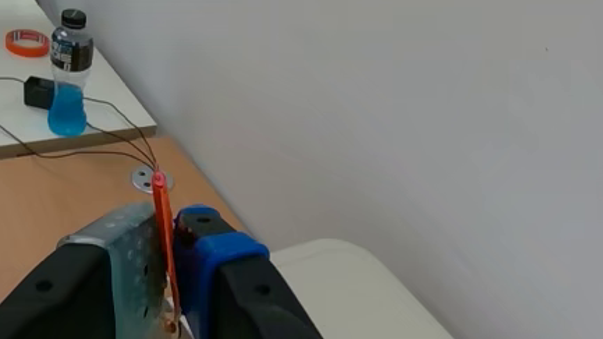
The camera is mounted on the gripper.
If this photo were rotated a quarter turn anticlockwise, which part would the blue liquid end up in, top or bottom?
[A] bottom
[B] top
A
Which vertical edge of the picture, left or right, is furthest from the small blue bottle located at (70, 42)?
[A] left
[B] right
B
If paint floods the photo upward from the bottom, does the small blue bottle located at (70, 42) stay clear of it longer than the blue liquid?
[A] yes
[B] no
A
Mirror this picture across its vertical midline: is the small blue bottle located at (70, 42) now right or left of centre?
[A] right
[B] left
A
